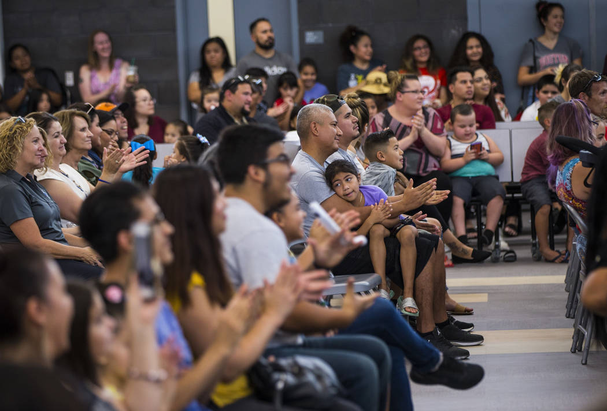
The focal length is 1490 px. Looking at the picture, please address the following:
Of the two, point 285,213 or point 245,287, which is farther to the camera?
point 285,213

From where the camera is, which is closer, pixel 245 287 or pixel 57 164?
pixel 245 287

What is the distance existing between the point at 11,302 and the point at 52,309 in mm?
99

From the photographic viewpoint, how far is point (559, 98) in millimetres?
13043

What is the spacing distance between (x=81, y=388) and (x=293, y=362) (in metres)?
1.21

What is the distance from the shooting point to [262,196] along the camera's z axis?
15.2 feet

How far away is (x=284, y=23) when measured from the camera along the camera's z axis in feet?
59.1

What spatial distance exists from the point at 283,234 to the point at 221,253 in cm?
66

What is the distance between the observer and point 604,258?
4.18 meters

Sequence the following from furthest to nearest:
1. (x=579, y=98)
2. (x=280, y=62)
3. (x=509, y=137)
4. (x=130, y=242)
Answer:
(x=280, y=62), (x=509, y=137), (x=579, y=98), (x=130, y=242)

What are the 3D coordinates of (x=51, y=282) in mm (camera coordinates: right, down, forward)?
(-482, 147, 2850)

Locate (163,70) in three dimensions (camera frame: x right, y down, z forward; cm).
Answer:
(-164, -159, 1747)

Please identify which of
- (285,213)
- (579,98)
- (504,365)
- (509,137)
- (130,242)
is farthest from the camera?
(509,137)

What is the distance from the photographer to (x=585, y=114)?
8476mm

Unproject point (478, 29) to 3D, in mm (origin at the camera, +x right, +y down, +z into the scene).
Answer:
(2028, -2042, 17243)

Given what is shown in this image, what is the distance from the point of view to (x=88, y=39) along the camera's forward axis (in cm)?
1743

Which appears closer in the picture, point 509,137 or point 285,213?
point 285,213

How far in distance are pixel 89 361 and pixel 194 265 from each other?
2.54 feet

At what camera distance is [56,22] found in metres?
17.6

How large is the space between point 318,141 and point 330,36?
32.5 ft

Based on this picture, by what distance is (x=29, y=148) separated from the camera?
23.1 ft

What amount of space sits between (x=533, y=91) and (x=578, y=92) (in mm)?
6677

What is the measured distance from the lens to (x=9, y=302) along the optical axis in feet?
8.99
